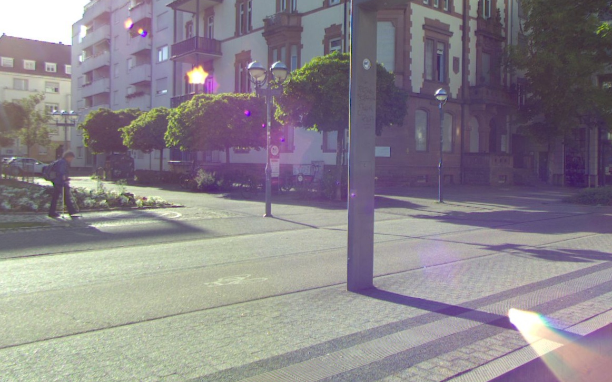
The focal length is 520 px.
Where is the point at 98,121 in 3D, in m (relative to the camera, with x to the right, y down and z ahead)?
(-14.34, -4.66, 36.26)

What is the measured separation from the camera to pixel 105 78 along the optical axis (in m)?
55.7

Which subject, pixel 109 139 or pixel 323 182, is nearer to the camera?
pixel 323 182

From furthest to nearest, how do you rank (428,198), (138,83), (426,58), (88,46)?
(88,46)
(138,83)
(426,58)
(428,198)

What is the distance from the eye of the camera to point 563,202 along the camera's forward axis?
17.9m

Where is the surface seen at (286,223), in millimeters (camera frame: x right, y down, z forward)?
(-434, 712, 12094)

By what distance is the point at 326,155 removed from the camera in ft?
95.3

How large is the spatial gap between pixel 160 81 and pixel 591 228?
4158 cm

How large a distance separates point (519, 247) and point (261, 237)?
175 inches

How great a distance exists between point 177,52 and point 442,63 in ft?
65.1

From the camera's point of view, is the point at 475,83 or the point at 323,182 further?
the point at 475,83

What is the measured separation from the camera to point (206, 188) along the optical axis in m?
24.6

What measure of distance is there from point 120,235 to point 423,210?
8609 mm

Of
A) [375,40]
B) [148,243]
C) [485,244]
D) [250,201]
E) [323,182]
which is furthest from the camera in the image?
[323,182]

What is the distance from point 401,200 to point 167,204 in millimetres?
7801

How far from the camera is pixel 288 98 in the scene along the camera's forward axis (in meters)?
17.8

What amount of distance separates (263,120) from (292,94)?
664 cm

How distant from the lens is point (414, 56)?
88.8ft

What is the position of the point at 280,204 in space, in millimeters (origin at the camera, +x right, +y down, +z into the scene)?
(-766, 394, 16294)

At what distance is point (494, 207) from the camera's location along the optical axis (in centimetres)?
1614

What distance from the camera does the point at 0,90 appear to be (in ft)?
252

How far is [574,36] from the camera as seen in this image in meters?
19.1

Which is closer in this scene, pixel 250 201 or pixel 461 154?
pixel 250 201
